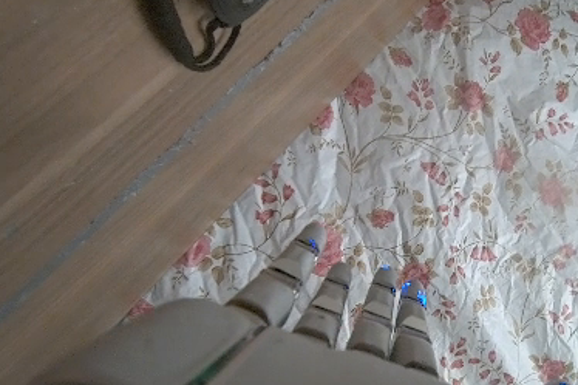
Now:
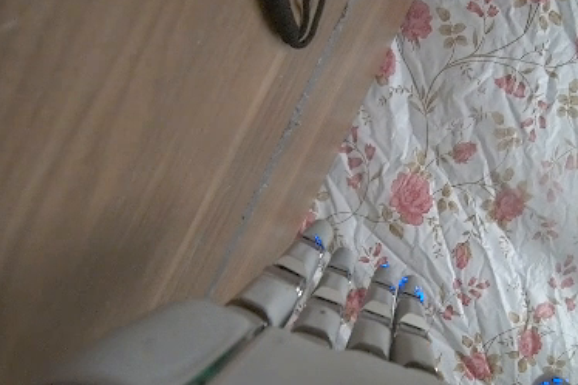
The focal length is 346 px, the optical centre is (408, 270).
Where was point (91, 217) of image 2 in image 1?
out of view
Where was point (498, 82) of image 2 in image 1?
[423, 166]
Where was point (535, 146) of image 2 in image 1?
[447, 230]
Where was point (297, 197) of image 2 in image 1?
[189, 213]
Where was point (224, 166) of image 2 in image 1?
[66, 159]
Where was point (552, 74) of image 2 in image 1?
[470, 173]
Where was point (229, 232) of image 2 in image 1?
[66, 233]
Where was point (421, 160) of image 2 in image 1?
[338, 214]
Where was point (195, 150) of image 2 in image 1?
[14, 131]
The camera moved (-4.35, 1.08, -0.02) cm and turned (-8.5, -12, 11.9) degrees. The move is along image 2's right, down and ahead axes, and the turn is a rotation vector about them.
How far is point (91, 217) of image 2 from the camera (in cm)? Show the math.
Match in image 1: out of view, so can't triangulate
Estimated depth ≈ 15.1 cm
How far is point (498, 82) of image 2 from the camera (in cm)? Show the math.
Match in image 1: (423, 166)
Lens distortion: small, but non-square pixels can throw off triangulation
Estimated depth ≈ 58.0 cm
